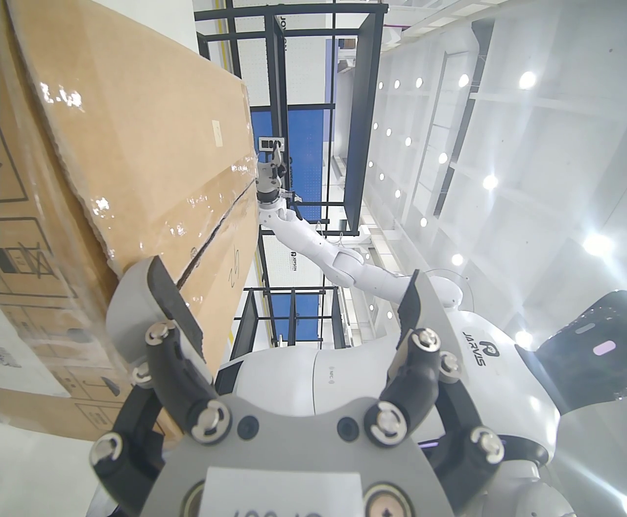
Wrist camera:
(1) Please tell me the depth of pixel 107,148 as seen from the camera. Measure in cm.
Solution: Around 7.9 cm.
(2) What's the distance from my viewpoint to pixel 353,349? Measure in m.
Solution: 0.564 m.
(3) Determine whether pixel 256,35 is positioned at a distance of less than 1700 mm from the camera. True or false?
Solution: True
